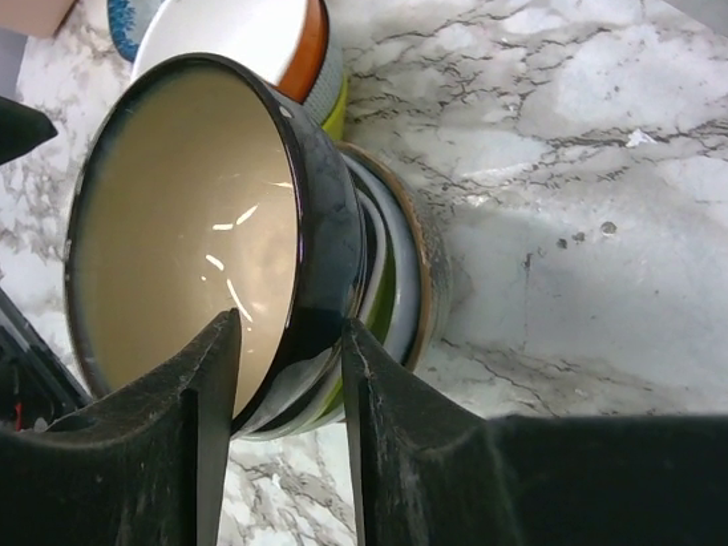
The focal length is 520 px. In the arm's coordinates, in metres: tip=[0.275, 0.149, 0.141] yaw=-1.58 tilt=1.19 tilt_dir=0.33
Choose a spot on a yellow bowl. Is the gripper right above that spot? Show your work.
Yellow bowl: pixel (335, 122)
Going straight down, the gripper lands at: (479, 339)
Gap right in the image ~ -0.049 m
Gap up in the image ~ 0.111 m
Image right, in the arm's axes = (cos(yaw), sin(yaw)) = (cos(-1.58), sin(-1.58)) = (-0.009, -1.000)
Image up, in the arm's axes = (-sin(yaw), cos(yaw)) = (1.000, -0.009)
Move = gap right * image right + gap up * image up = -0.049 * (-0.009, -1.000) + 0.111 * (1.000, -0.009) = (0.111, 0.048) m
Goal = tip + move = (0.275, 0.149) + (0.111, 0.048) = (0.386, 0.197) m
Length of the move = sqrt(0.111**2 + 0.048**2) = 0.121 m
Lined up (within 0.02 m)? 0.121 >= 0.02, so no
